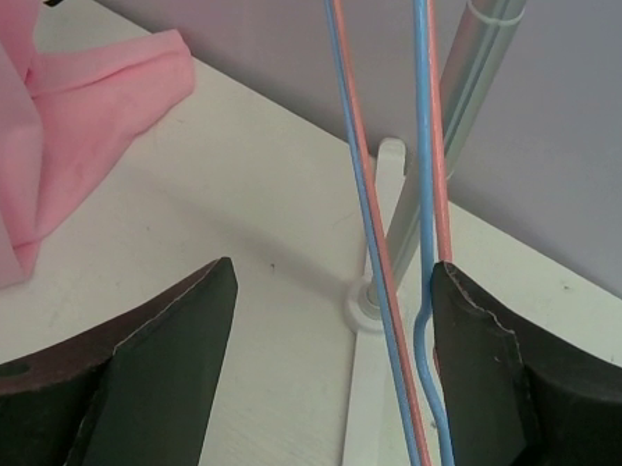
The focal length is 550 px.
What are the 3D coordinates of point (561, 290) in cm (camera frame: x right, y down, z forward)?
(26.2, 6.0, 55.1)

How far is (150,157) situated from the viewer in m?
0.574

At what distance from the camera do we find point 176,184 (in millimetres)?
563

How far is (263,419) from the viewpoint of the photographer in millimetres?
473

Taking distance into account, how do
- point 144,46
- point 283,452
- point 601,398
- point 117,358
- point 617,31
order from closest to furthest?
point 601,398 < point 117,358 < point 617,31 < point 283,452 < point 144,46

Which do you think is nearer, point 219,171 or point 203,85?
point 219,171

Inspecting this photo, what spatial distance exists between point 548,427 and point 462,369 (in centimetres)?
4.6

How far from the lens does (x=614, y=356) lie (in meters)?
0.525

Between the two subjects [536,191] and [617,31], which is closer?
[617,31]

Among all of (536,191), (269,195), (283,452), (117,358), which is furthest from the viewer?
(269,195)

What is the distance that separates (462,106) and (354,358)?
30.4cm

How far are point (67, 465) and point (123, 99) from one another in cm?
57.5

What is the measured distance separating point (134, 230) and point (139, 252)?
0.081 ft

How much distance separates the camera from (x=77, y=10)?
2.140 ft

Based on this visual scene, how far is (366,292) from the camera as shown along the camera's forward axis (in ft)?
1.582

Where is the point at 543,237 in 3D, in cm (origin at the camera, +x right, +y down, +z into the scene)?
(24.6, 0.5, 55.9)

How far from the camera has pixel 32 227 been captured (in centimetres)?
50.6

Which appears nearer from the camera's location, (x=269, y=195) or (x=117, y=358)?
(x=117, y=358)

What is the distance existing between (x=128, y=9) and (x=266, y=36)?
0.202m

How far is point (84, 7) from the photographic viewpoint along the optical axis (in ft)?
2.146

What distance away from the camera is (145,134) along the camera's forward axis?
586 mm

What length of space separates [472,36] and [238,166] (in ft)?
1.323

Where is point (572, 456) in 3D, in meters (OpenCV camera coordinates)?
(0.029, 0.025, 0.059)
